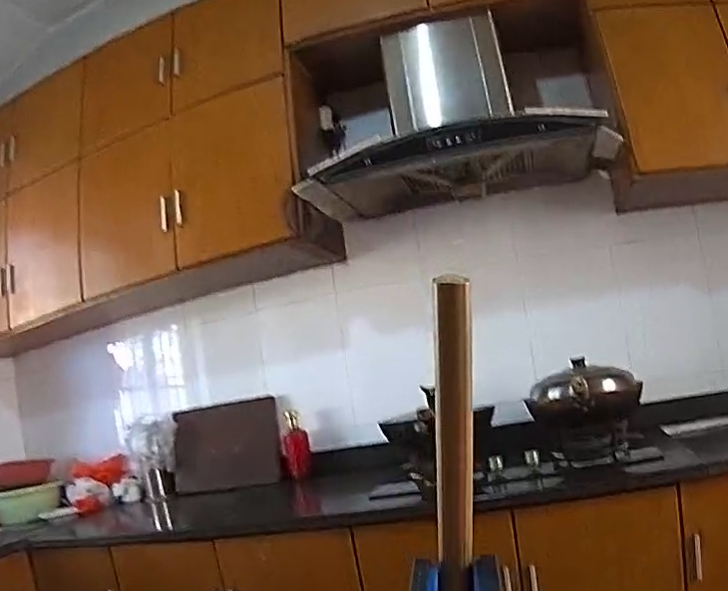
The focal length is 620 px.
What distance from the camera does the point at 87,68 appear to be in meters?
2.048

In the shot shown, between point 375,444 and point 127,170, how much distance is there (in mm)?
1217

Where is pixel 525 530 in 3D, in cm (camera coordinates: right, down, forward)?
(34.4, 50.3, 122.6)

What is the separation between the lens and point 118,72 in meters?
1.990

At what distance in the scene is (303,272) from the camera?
2081 mm

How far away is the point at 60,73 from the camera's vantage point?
2.096 metres

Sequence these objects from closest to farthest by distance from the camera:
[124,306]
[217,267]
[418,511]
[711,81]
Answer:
[418,511]
[711,81]
[217,267]
[124,306]

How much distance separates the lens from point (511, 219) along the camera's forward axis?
74.77 inches

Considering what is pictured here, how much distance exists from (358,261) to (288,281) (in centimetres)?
25.4

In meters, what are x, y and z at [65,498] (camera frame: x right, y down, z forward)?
(-1.221, 0.738, 2.163)

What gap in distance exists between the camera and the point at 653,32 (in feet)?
4.877

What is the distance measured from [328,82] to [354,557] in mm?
1515

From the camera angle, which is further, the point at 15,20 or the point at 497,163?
the point at 15,20

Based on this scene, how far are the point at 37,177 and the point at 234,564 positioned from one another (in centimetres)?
157.1

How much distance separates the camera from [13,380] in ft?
7.982

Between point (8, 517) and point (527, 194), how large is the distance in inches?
85.63

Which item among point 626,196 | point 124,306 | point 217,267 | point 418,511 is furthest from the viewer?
point 124,306

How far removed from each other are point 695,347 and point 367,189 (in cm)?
108.5

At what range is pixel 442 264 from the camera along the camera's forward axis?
1943 mm

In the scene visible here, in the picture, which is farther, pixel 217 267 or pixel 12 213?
pixel 12 213

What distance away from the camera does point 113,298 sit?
1.924 meters

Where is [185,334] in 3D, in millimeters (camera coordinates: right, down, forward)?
(-654, 123, 2200)

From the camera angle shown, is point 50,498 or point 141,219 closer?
point 141,219
